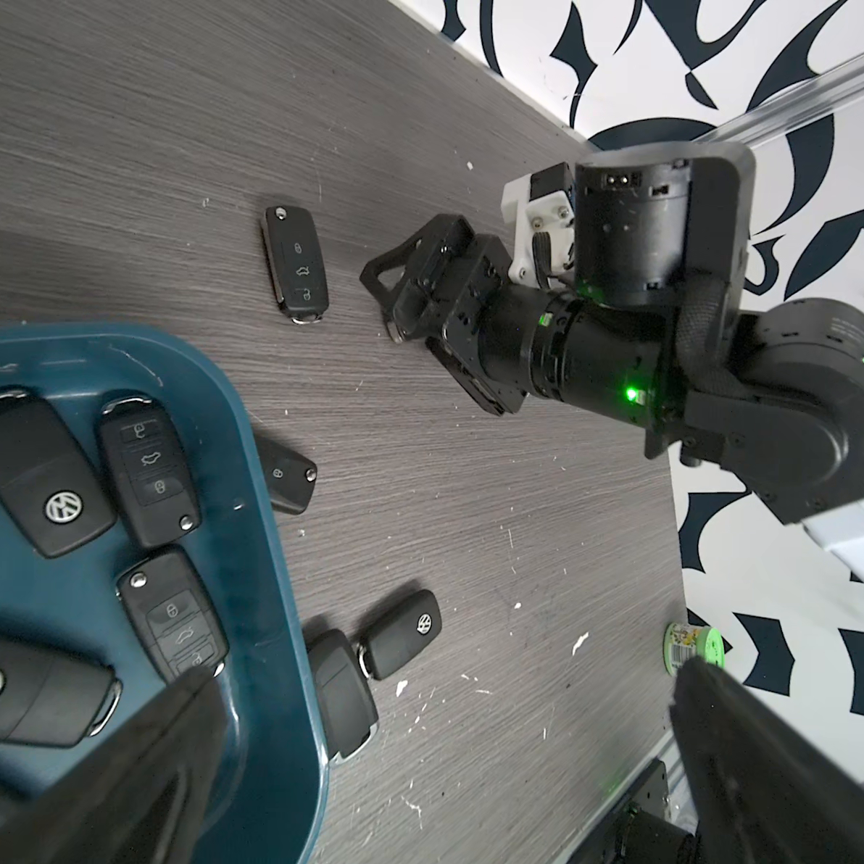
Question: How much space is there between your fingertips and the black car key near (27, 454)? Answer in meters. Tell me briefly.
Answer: Roughly 0.208 metres.

